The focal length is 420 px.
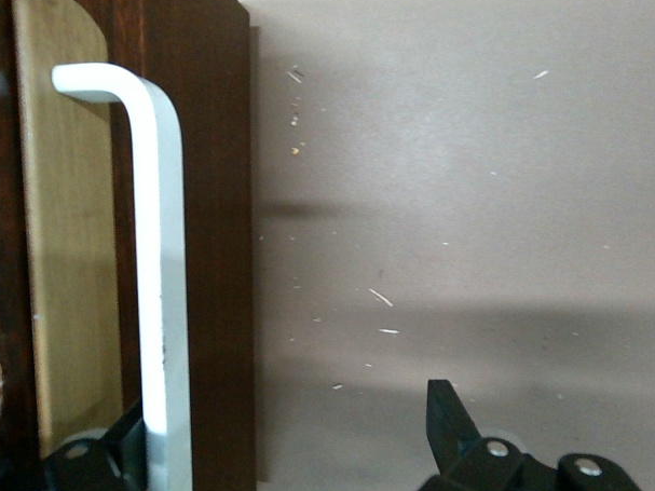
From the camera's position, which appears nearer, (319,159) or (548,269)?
(548,269)

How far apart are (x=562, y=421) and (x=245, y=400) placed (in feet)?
0.604

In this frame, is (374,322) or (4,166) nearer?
(4,166)

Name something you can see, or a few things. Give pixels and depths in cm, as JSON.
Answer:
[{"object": "white loop handle", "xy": [161, 264], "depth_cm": 11.9}]

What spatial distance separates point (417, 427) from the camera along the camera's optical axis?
254mm

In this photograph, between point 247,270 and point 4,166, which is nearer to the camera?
point 4,166

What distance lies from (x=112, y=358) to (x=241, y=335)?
0.107 m

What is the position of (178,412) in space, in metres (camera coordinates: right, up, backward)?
(-0.047, -0.052, -0.130)

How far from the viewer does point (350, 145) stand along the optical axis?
25.1 centimetres

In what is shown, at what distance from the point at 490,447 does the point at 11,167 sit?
0.153 m

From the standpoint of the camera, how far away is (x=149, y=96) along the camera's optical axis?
119 millimetres

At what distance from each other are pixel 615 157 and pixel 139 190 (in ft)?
0.736

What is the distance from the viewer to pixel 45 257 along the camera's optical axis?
12.6cm

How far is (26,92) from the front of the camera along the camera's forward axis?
0.397ft

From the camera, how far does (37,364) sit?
0.125 m

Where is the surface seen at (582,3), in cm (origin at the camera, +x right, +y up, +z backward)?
(13.0, 12.3, -21.1)

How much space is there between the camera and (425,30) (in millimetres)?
233

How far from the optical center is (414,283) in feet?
0.810
